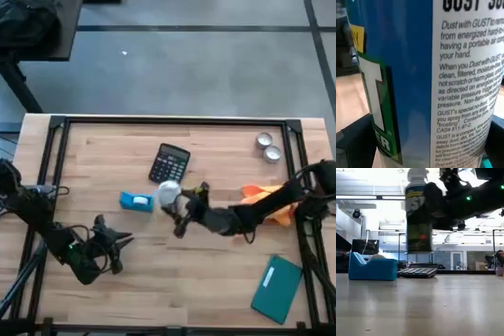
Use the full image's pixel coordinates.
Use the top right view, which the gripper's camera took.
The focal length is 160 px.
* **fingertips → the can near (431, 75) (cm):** 6.4
